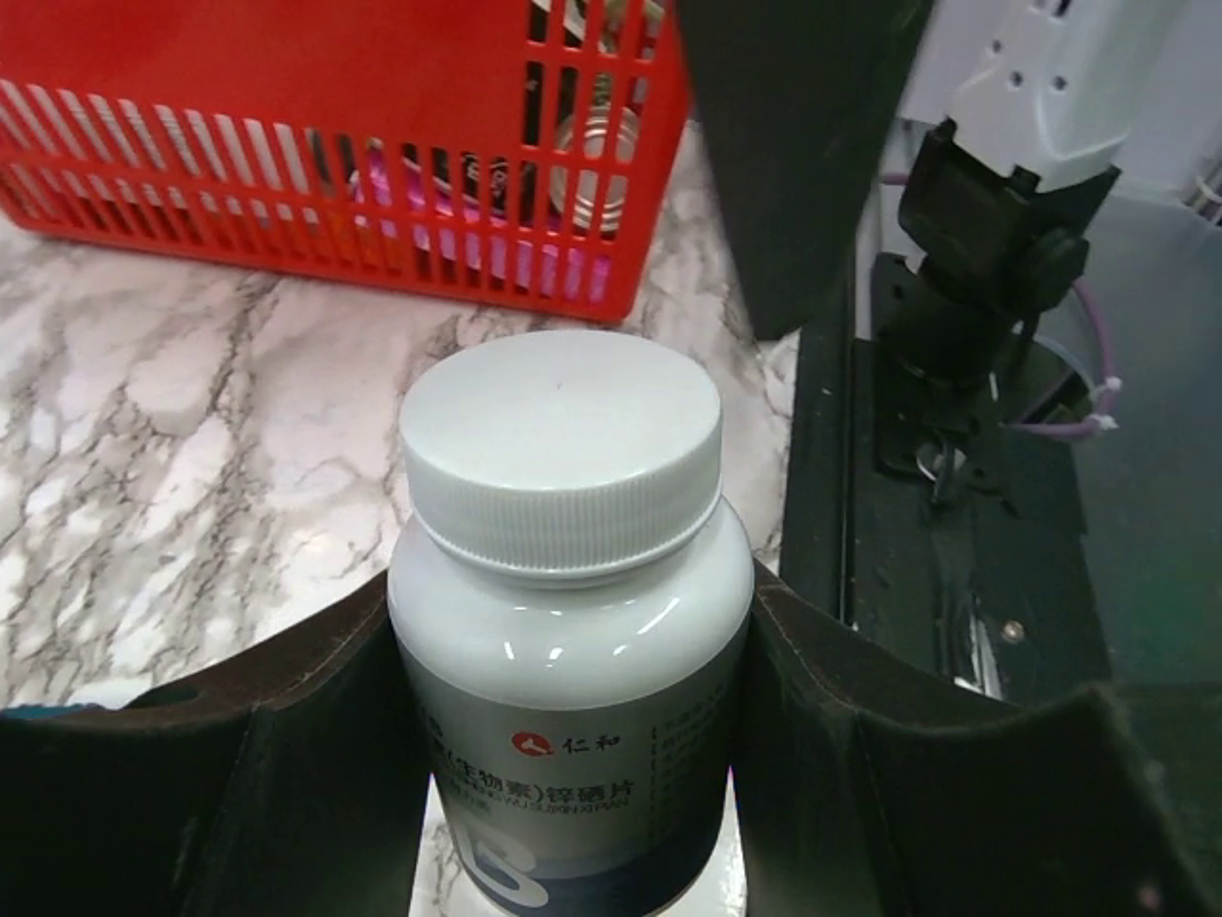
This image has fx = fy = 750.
(1) To move the white bottle at (x=569, y=568) onto the spot where the cap at (x=562, y=449) is, which way and how far in camera left/right, up/down and forward/back? In centimetres, please.
Solution: left 0.1, up 1.2, back 0.1
(2) From what you can see, is the cap at (x=562, y=449) narrow enough to fit between fingers opened to 1.4 cm? (yes/no)
Solution: No.
